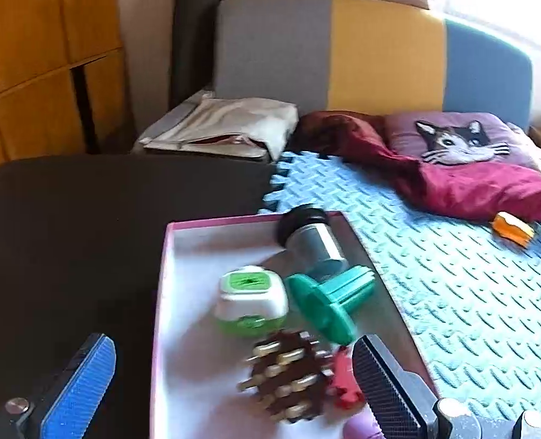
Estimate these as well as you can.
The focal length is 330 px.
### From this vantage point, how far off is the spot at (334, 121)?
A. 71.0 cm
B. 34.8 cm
A

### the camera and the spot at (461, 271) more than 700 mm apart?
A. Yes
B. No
B

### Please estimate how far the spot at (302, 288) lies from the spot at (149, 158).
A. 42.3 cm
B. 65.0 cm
A

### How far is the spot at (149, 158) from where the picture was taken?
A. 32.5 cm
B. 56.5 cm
B

